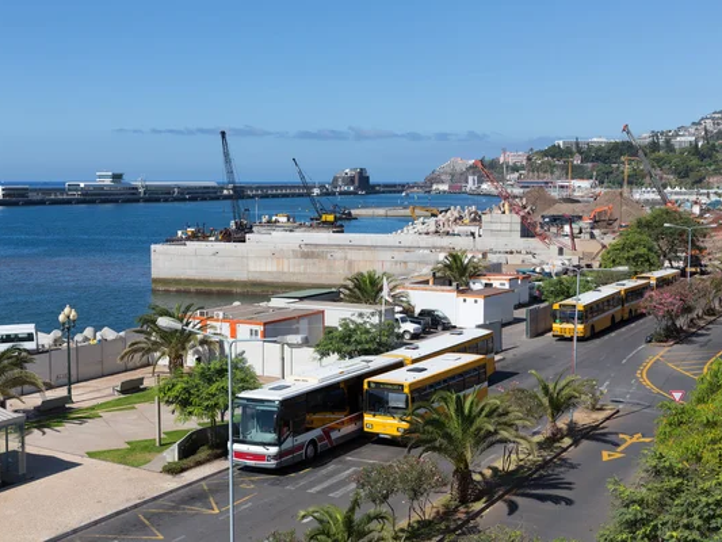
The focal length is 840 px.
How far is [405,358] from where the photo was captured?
29.0m

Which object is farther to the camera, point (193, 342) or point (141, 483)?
point (193, 342)

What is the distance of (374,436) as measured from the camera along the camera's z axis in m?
26.6

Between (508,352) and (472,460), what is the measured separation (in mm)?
21811

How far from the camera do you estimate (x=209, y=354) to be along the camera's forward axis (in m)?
35.6

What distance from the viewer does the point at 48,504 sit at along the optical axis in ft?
69.8

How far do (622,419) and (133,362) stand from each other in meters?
21.6

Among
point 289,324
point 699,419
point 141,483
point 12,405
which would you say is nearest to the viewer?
point 699,419

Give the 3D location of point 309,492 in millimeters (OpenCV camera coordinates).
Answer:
(-1349, 5809, 21929)

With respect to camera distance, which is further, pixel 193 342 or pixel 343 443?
pixel 193 342

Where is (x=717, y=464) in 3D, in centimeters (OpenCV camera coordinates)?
(737, 399, 1726)

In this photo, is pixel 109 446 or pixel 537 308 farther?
pixel 537 308

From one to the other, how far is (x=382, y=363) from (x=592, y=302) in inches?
815

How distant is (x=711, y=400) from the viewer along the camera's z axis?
20.4 metres

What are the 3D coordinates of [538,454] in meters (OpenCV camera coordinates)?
(5.21, 5.39, 24.52)

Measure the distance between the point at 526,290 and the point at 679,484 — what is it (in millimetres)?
42922

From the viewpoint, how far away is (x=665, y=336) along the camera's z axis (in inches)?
1718

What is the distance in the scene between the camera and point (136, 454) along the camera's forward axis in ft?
83.4

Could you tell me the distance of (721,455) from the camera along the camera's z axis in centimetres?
1750

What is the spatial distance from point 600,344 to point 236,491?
26444 mm

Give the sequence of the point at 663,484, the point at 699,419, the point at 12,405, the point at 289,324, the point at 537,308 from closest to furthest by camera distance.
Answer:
the point at 663,484
the point at 699,419
the point at 12,405
the point at 289,324
the point at 537,308

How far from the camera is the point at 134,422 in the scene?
95.5 ft

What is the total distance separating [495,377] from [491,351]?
1.66 m
